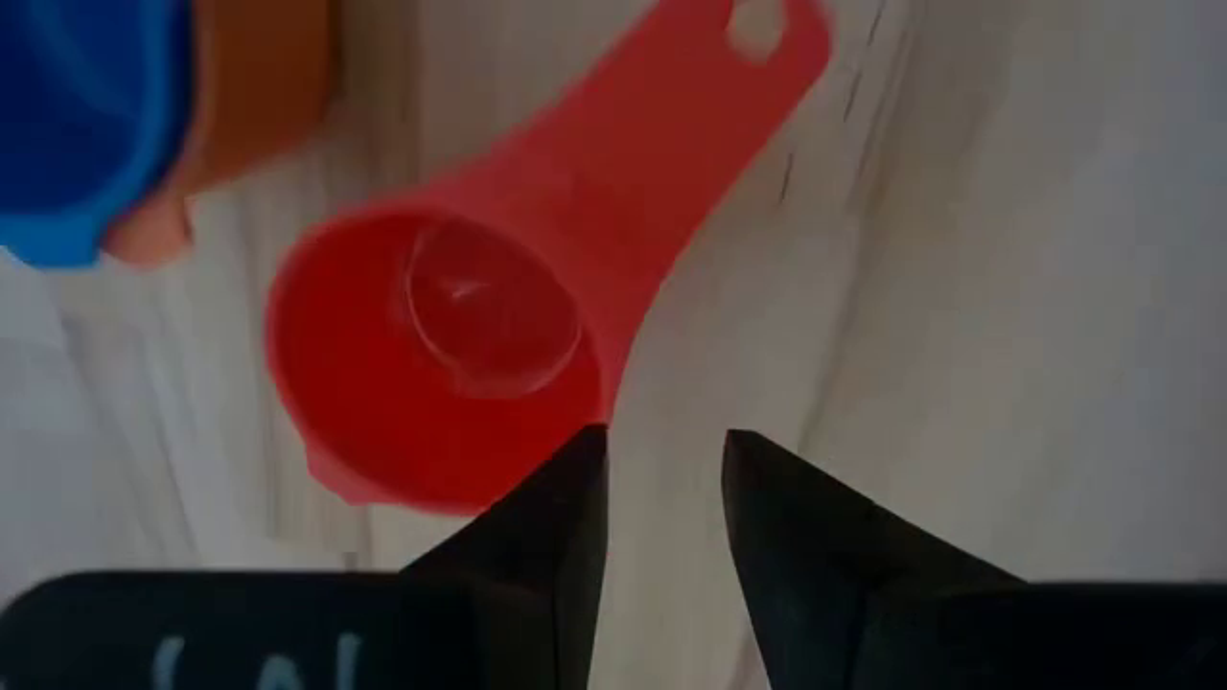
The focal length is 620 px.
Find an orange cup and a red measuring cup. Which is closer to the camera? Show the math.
Orange cup: at (261, 39), depth ≈ 11.8 cm
Red measuring cup: at (463, 298), depth ≈ 16.6 cm
Depths: 11.8 < 16.6
Answer: orange cup
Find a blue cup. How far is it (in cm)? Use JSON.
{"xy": [96, 54], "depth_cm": 13.7}
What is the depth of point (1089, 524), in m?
0.187
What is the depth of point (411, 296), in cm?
16.5
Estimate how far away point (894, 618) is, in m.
0.055
